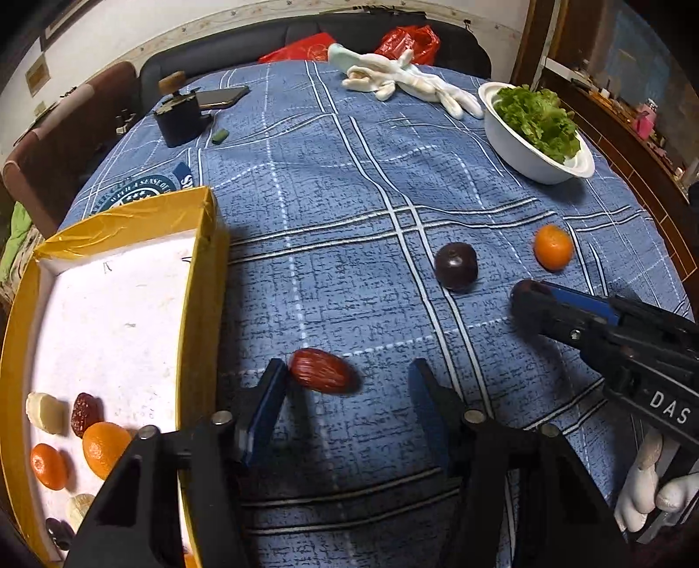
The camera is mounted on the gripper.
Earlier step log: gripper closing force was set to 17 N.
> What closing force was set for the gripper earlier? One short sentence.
The closing force was set to 17 N.
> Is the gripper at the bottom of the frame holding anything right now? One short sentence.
No, its jaws are open and not gripping anything.
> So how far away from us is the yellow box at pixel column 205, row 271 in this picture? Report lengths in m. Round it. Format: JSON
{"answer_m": 0.12}
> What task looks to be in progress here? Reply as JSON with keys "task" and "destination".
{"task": "picking up small food items from the table", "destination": "yellow-edged box"}
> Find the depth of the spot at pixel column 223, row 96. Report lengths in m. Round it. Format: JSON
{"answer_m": 0.29}
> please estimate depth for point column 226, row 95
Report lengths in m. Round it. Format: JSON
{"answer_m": 0.29}
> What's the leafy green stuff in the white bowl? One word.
Lettuce
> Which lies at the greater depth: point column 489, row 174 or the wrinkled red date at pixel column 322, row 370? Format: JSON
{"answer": "point column 489, row 174"}
